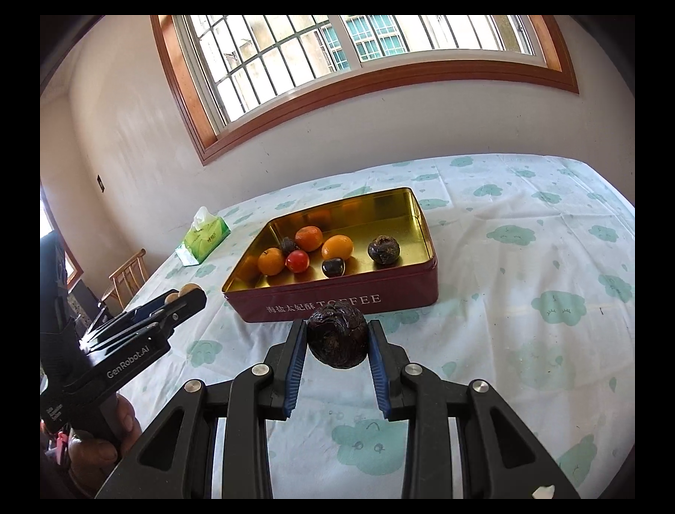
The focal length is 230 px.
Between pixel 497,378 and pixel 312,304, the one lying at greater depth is pixel 312,304.
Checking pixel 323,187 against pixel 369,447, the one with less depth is pixel 369,447.
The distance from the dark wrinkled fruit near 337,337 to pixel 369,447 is 10 cm.
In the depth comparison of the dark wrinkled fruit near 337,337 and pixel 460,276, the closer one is the dark wrinkled fruit near 337,337.
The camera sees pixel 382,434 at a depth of 13 cm.
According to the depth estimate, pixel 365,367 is 18 cm from the camera.
